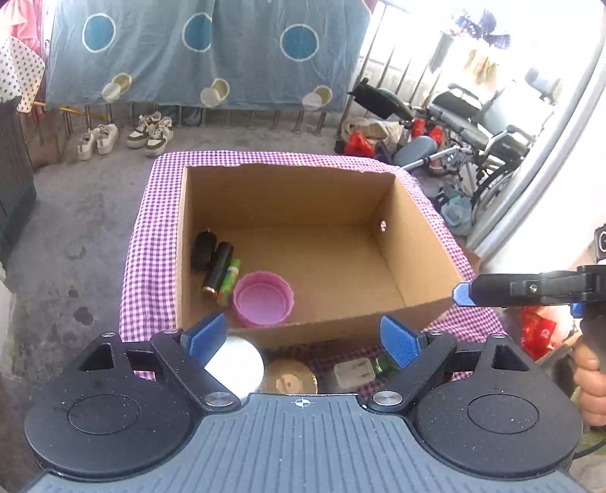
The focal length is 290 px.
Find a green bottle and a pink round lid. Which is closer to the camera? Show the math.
Green bottle: at (384, 364), depth ≈ 29.6 cm
Pink round lid: at (263, 298), depth ≈ 32.9 cm
Comparison: 29.6 < 32.9
Closer to the camera: green bottle
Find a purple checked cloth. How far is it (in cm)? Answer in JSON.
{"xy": [152, 228], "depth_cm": 36.6}
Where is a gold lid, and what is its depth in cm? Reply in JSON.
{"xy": [290, 377], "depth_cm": 24.6}
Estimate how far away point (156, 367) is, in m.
0.082
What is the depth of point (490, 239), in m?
1.135
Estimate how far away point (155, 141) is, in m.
1.171
